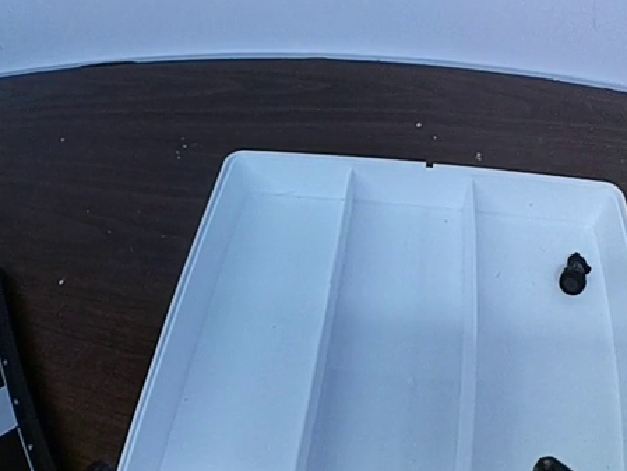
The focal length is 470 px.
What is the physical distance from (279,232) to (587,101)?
1.072 ft

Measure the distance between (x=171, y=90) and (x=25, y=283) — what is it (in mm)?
239

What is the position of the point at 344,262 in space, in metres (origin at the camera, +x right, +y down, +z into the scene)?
(0.020, 0.017, 0.303)

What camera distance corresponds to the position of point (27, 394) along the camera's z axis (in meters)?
0.245

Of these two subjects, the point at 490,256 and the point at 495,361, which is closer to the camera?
the point at 495,361

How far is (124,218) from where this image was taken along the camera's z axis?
348 millimetres

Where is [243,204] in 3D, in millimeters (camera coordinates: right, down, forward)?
(-50, -22, 335)

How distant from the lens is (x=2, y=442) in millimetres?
225

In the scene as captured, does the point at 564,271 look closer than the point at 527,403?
No

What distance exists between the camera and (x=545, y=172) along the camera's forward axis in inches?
13.51

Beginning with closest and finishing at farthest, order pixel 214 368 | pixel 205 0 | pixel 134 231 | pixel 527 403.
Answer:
pixel 527 403 → pixel 214 368 → pixel 134 231 → pixel 205 0

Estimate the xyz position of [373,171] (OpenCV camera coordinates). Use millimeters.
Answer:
(40, -43, 311)

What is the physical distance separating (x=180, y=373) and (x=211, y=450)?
0.047m

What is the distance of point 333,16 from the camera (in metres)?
0.453

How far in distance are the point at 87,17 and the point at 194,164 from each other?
0.962ft

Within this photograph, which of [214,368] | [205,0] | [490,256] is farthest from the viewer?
[205,0]

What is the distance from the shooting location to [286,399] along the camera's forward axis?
0.251m

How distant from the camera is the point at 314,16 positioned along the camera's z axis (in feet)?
1.498

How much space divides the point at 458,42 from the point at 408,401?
36.9cm

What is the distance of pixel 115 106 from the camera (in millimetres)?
445

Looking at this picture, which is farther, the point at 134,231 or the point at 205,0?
the point at 205,0

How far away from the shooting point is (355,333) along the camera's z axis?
0.272 metres

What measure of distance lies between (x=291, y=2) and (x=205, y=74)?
0.379 ft
